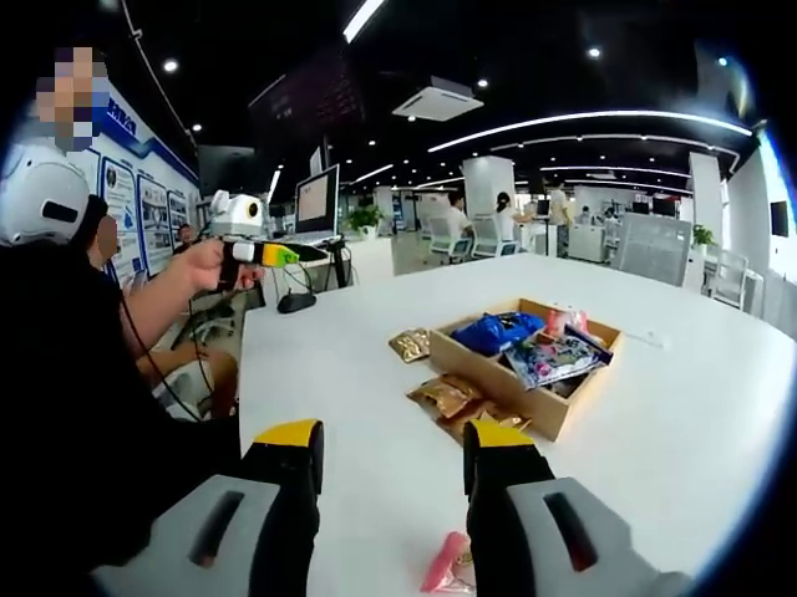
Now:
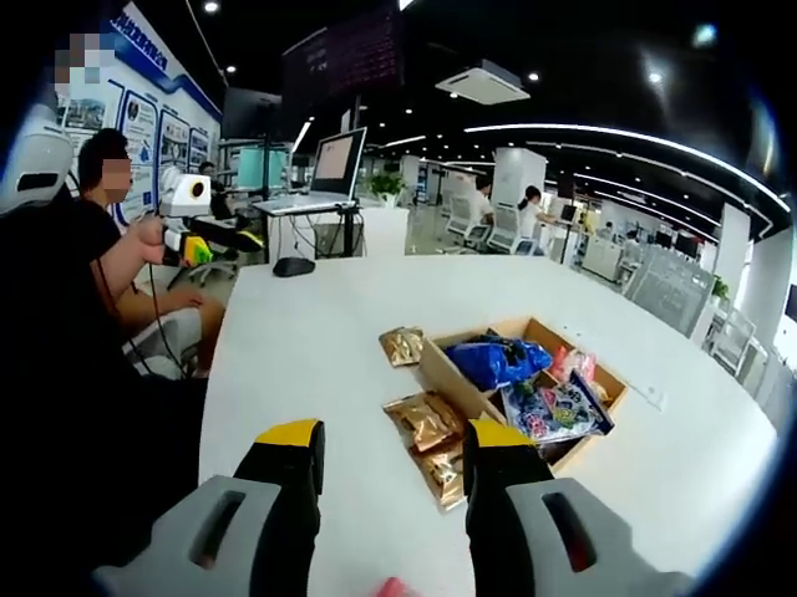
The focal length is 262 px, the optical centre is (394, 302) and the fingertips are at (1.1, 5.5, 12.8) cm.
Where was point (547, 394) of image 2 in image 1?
[547, 348]
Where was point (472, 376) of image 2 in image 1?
[478, 347]
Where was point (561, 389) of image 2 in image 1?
[558, 342]
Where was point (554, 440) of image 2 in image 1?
[561, 377]
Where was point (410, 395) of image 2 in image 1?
[427, 381]
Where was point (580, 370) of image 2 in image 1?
[573, 324]
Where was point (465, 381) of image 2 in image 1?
[472, 353]
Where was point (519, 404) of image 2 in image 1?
[524, 358]
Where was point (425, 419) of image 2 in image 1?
[445, 392]
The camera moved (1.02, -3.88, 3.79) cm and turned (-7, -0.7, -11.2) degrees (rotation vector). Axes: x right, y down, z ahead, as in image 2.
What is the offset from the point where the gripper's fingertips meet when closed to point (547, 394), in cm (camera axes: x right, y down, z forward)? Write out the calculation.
Same point in image 1: (547, 348)
Lens distortion: too large to triangulate
Estimated depth ≈ 21.0 cm
Right of the camera ≈ 14.7 cm
Down from the camera ≈ 8.9 cm
From the fingertips = (right, down, depth) − fingertips = (14.7, 8.9, 21.0) − (1.1, 5.5, 12.8) = (13.6, 3.4, 8.2) cm
Between the fingers? no
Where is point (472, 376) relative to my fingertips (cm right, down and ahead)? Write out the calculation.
Same point in image 1: (478, 347)
Lens distortion: small
Without the rotation = (478, 347) rotated by (7, 0.7, 11.2) degrees = (473, 330)
Disparity in y = 330 − 376 = -46 px
Pixels from centre = 330 − 302 = 28 px
Depth = (focal length × move down − pixels from centre × move ahead) ÷ disparity = (262 × (-3.88) − 28 × 3.79) ÷ (-46) = (-1016.56 − 106.12) ÷ (-46) = -1122.68 ÷ (-46) = 24.4 cm
Right of the camera ≈ 7.7 cm
Down from the camera ≈ 7.2 cm
From the fingertips = (right, down, depth) − fingertips = (7.7, 7.2, 24.4) − (1.1, 5.5, 12.8) = (6.6, 1.7, 11.6) cm
Between the fingers? no
